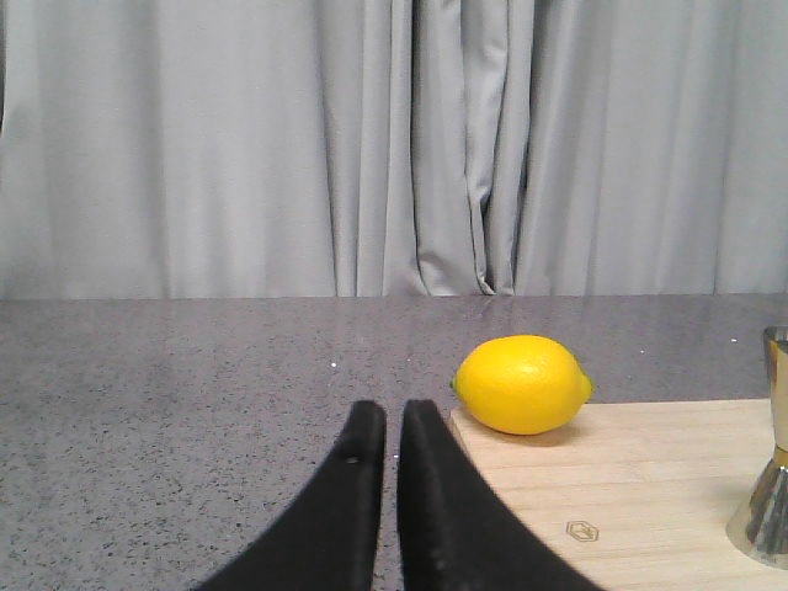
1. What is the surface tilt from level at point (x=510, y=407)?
85°
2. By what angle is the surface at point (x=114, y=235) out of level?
87°
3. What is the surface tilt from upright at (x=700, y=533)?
89°
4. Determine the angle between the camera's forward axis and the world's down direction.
72°
